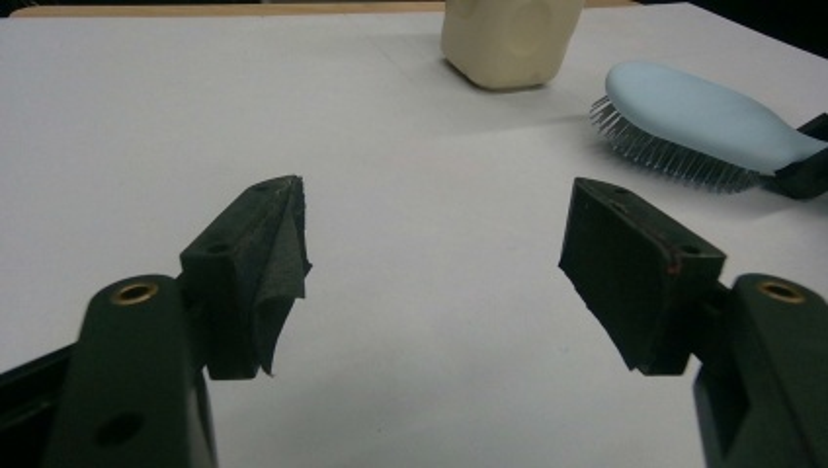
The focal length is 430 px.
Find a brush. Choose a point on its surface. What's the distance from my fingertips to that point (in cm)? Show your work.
Where the fingertips would meet: pixel (433, 216), depth ≈ 10.8 cm
Brush: pixel (676, 121), depth ≈ 25.0 cm
Ahead = object depth - fingertip depth = 25.0 - 10.8 = 14.2 cm
Right of the fingertips ≈ 15.1 cm
Down from the fingertips ≈ -6.2 cm
Total distance = sqrt(ahead^2 + right^2 + down^2) = sqrt(14.2^2 + 15.1^2 + (-6.2)^2) = 21.6 cm
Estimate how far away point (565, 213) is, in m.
0.228
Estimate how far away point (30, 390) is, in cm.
6.1
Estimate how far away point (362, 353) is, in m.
0.153
